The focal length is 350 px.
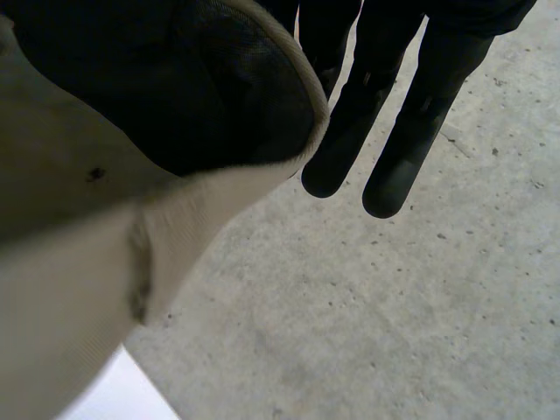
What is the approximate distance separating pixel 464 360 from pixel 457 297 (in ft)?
0.28

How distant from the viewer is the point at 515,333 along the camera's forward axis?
1.526 feet

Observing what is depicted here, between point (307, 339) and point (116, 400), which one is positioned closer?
point (116, 400)

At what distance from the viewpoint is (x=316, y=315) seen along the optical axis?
19.27 inches

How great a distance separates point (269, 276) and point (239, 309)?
6.5 cm

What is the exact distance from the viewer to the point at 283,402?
473mm

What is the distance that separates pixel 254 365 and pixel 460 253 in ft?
1.09

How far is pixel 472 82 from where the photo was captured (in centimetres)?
52.9

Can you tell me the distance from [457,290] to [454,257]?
4.5cm

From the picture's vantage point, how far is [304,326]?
0.49m

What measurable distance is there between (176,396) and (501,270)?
0.49m

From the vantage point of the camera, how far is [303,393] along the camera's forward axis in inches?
18.64

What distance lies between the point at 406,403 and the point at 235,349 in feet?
0.80

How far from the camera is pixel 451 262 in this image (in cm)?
48.7

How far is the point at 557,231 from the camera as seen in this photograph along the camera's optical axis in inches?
19.03

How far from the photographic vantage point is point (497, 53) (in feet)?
1.75

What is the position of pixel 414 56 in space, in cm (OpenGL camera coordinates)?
(21.8, 23.9, -54.3)

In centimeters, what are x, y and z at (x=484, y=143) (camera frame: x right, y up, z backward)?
(31.0, 9.5, -51.2)

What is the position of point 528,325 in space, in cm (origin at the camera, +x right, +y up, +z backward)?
(34.2, -16.2, -46.6)

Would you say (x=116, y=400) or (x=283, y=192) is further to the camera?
(x=283, y=192)
